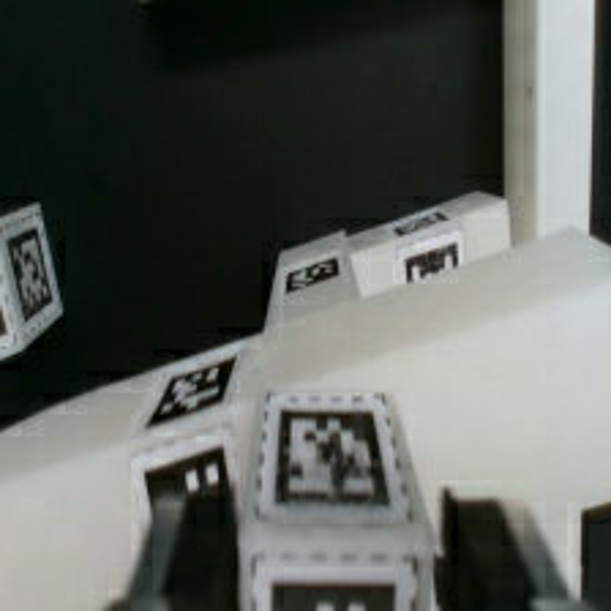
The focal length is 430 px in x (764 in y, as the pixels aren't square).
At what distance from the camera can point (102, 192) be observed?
19.5 cm

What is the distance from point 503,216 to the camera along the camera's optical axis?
166mm

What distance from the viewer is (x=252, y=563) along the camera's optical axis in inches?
2.45

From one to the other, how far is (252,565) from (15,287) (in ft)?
0.530

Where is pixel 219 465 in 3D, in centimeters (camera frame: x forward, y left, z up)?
(10.5, 2.2, -2.2)

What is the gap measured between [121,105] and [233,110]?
4.9cm

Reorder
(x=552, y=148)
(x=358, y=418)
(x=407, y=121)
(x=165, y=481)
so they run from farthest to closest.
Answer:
(x=407, y=121)
(x=552, y=148)
(x=165, y=481)
(x=358, y=418)

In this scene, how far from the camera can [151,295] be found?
0.202 meters

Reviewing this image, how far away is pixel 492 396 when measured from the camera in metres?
0.101

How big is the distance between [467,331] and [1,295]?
0.173 m

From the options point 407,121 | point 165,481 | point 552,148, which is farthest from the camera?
point 407,121

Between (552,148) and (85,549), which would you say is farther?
(552,148)

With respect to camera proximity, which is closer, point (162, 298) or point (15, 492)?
point (15, 492)

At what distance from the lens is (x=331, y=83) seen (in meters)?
0.188

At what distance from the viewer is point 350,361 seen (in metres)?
0.102

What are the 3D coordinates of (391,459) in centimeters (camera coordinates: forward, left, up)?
(7.3, -1.4, -1.5)

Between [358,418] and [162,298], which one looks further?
[162,298]

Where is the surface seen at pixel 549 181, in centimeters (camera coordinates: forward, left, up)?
(16.3, -9.0, 2.5)

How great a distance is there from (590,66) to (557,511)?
10.1 cm

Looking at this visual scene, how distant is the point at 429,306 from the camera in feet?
0.364

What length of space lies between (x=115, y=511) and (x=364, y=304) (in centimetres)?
7.2

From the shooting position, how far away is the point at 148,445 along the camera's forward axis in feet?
0.343
